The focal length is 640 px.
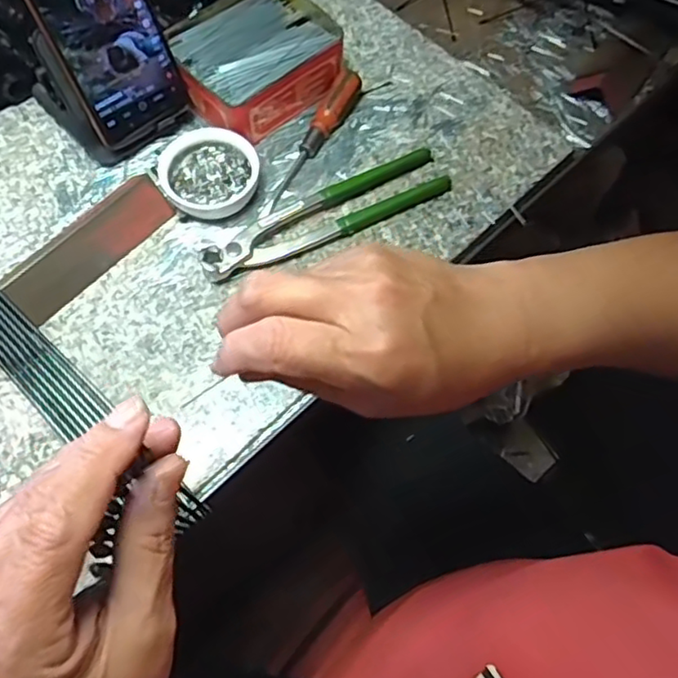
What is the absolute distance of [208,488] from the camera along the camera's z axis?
16.33 inches

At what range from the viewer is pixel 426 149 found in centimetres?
52.7

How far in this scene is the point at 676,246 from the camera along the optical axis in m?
0.335

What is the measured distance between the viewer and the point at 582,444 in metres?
1.202

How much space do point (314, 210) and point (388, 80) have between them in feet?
0.511

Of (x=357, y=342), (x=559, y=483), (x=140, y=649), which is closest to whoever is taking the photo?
(x=140, y=649)

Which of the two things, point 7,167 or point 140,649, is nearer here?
point 140,649

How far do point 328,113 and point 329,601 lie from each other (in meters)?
0.760

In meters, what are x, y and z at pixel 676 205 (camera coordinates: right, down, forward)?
(0.667, -0.264, 1.266)

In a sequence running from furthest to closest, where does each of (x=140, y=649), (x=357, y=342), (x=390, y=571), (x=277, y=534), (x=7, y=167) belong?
1. (x=277, y=534)
2. (x=390, y=571)
3. (x=7, y=167)
4. (x=357, y=342)
5. (x=140, y=649)

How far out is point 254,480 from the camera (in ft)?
3.354

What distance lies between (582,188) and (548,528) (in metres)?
0.640

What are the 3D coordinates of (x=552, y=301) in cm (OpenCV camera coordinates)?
(9.5, -1.7, 28.5)

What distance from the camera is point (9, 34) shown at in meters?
0.521

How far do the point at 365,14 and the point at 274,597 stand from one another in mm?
813

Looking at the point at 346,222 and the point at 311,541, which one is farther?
the point at 311,541

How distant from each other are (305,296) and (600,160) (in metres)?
0.926

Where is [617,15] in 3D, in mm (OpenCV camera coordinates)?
(276, -319, 634)

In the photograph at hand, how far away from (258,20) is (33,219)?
24.9 centimetres

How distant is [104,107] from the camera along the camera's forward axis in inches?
18.76

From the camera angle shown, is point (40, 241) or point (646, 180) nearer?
point (40, 241)

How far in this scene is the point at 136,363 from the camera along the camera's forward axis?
1.463ft

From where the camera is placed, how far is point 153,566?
8.02 inches
